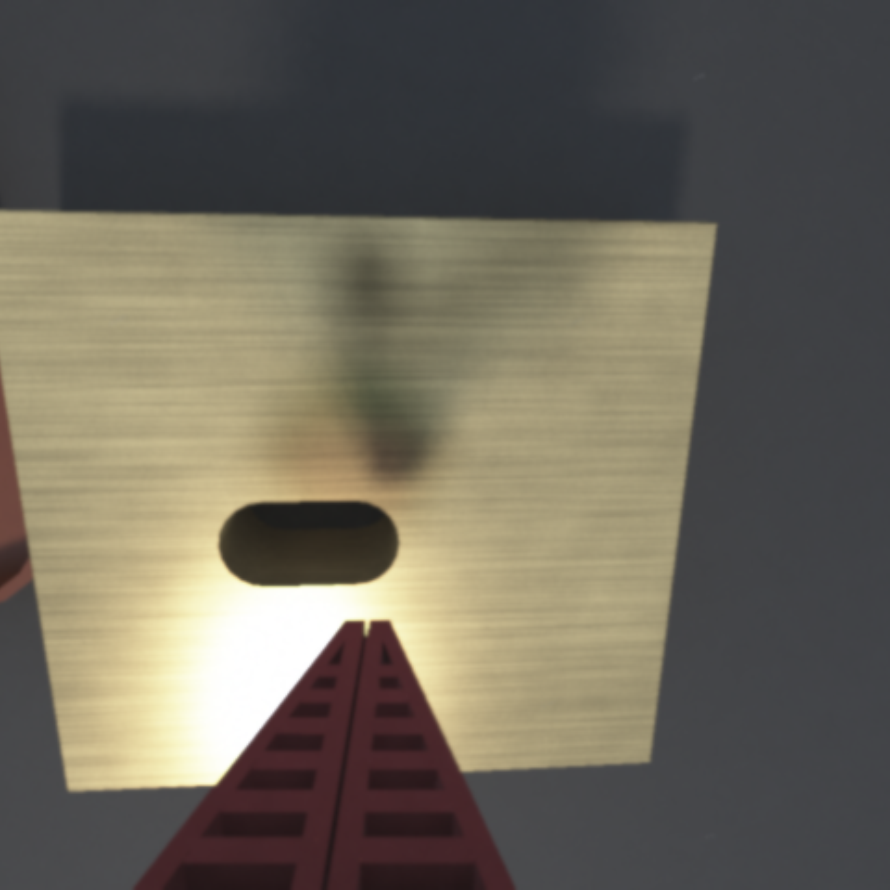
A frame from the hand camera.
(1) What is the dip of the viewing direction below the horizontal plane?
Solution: 74 degrees
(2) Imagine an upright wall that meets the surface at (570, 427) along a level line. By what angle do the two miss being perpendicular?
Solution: 0 degrees
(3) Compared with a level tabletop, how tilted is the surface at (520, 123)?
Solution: 0 degrees
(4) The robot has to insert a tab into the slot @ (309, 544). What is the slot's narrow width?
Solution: 2.4 centimeters
